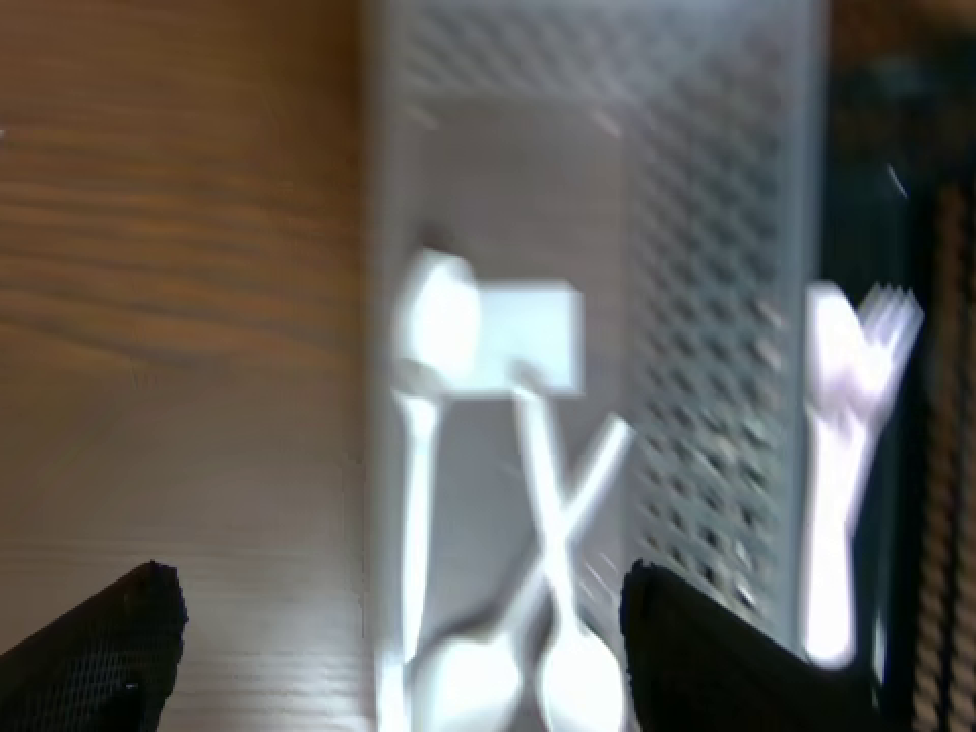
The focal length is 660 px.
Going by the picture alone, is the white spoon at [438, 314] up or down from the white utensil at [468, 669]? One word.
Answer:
up
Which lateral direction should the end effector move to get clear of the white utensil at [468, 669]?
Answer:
left
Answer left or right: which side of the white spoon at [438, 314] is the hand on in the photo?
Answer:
left
